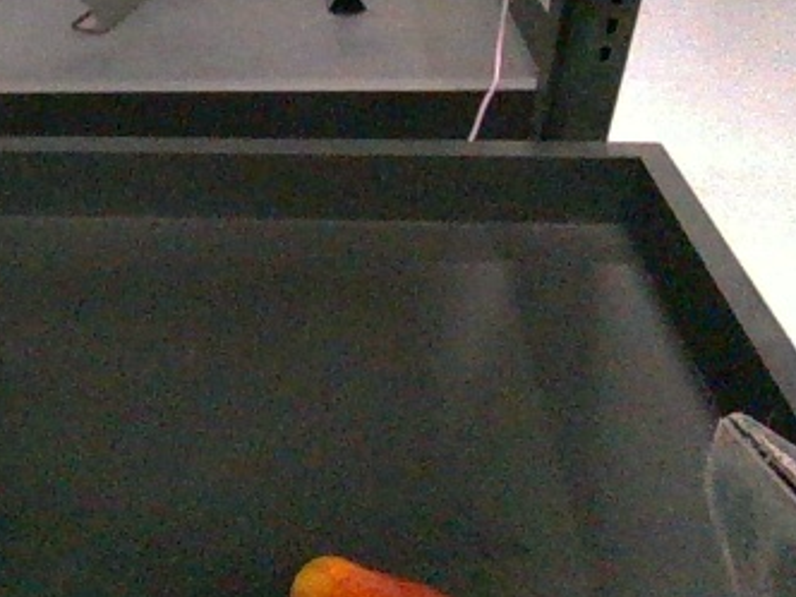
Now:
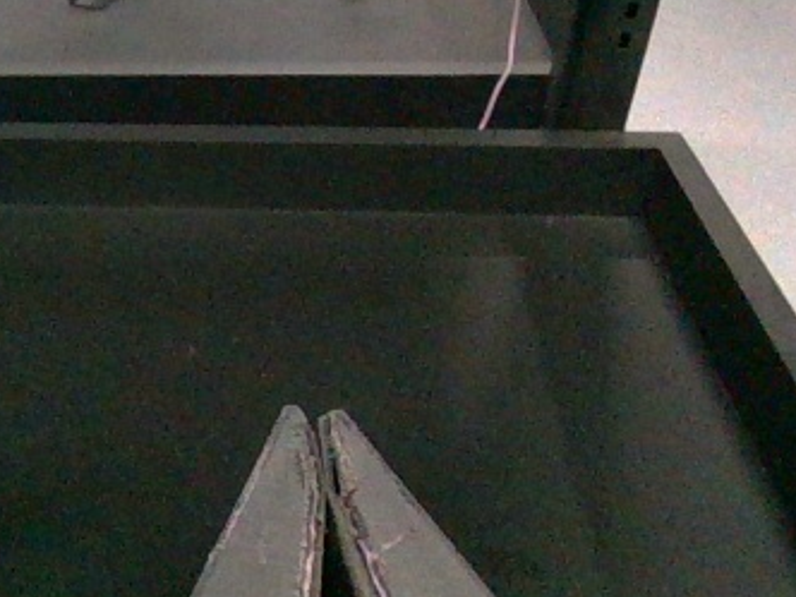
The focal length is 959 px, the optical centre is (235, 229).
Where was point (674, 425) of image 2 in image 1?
[657, 417]
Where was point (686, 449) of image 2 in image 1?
[668, 439]
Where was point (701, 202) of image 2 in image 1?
[680, 207]
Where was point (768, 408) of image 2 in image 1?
[745, 399]
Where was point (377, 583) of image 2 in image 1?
on the gripper
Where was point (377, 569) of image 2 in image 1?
on the gripper
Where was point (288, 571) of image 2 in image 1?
on the gripper
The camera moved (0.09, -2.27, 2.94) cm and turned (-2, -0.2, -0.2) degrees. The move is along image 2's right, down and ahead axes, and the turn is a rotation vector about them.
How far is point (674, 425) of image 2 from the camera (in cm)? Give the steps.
Match in image 1: (657, 417)
Lens distortion: small
Without the rotation = (657, 417) rotated by (2, 0.2, 0.2) degrees = (658, 384)
Parallax in y = 384 − 425 = -41 px
Pixels from centre = 384 − 229 = 155 px
Depth = (focal length × move down − pixels from centre × move ahead) / parallax = (959 × (-2.27) − 155 × 2.94) / (-41) = (-2176.93 − 455.7) / (-41) = -2632.63 / (-41) = 64.2 cm
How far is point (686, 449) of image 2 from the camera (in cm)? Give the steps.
Match in image 1: (668, 439)
Lens distortion: small
Without the rotation = (668, 439) rotated by (2, 0.2, 0.2) degrees = (668, 406)
Parallax in y = 406 − 449 = -43 px
Pixels from centre = 406 − 229 = 177 px
Depth = (focal length × move down − pixels from centre × move ahead) / parallax = (959 × (-2.27) − 177 × 2.94) / (-43) = (-2176.93 − 520.38) / (-43) = -2697.31 / (-43) = 62.7 cm
